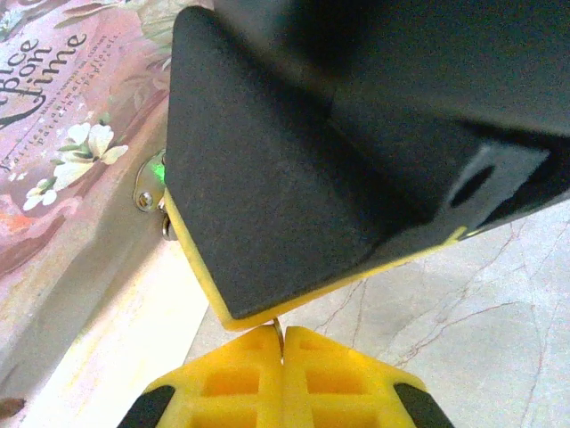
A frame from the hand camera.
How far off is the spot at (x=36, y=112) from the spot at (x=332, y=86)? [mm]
Around 134 millimetres, point to point.
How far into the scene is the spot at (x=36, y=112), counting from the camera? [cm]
Estimated at 13.2 centimetres.
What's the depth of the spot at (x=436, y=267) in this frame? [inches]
The camera is 6.0 inches from the spot at (x=436, y=267).
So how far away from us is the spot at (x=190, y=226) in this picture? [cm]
The spot at (x=190, y=226) sits about 6.7 centimetres away.
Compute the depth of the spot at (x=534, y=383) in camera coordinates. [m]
I'd say 0.125 metres.
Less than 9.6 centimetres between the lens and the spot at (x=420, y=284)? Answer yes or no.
no
